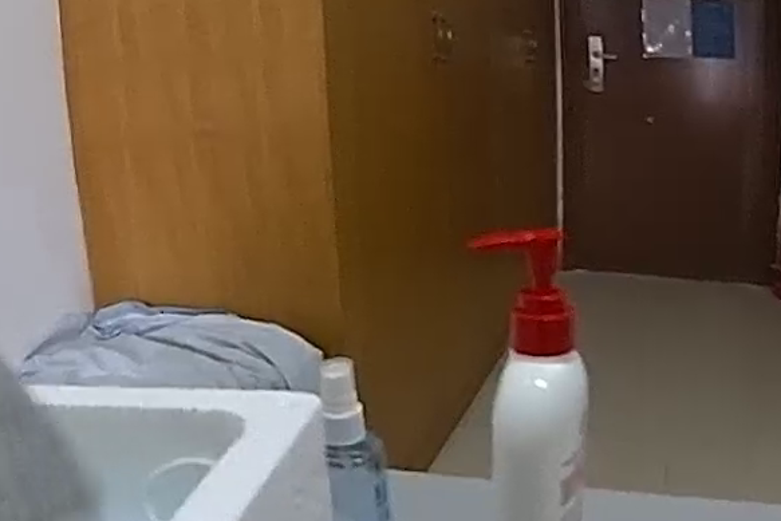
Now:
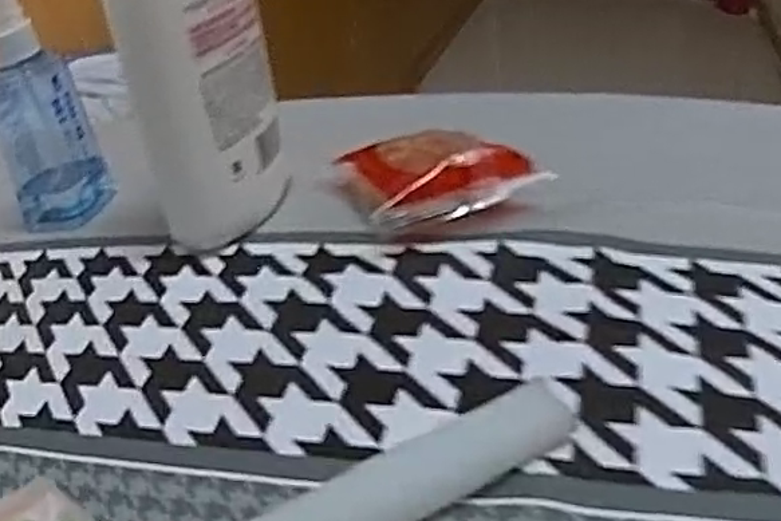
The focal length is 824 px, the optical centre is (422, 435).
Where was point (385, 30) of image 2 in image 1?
[473, 311]
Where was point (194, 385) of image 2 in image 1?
out of view
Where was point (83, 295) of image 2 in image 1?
out of view
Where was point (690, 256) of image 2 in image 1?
out of view
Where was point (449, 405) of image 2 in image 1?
out of view
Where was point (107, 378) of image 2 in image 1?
out of view
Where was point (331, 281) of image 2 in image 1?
out of view
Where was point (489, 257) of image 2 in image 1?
out of view
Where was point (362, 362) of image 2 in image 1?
out of view
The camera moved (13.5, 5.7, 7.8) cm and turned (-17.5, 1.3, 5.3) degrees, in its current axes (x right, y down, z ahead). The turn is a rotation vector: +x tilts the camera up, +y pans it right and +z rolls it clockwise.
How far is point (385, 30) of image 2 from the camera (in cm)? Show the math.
In image 1: (473, 311)
Lens distortion: too large to triangulate
Depth ~ 214.1 cm
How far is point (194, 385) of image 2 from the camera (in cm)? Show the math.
In image 1: out of view, so can't triangulate
Depth ~ 26.5 cm
